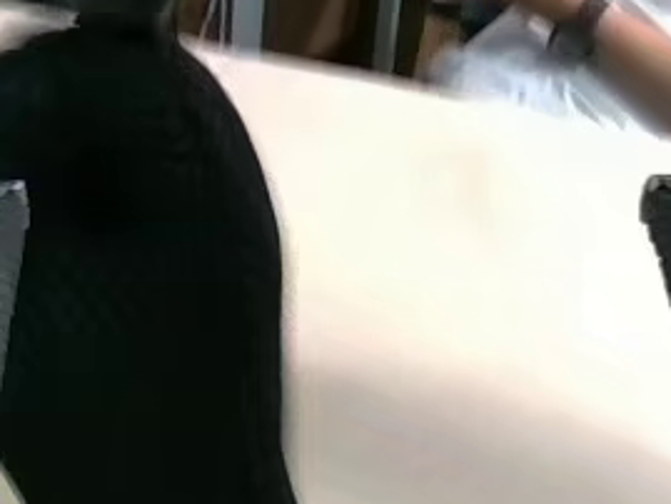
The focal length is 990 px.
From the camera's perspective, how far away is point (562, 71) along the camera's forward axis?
0.922 m

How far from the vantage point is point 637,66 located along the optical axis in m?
0.881

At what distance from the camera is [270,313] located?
5.77 inches

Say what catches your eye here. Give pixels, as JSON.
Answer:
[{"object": "pouch", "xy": [135, 283]}]

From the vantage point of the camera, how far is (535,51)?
0.931 meters

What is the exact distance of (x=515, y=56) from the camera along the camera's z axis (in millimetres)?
936

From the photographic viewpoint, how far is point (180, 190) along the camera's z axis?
13.6cm
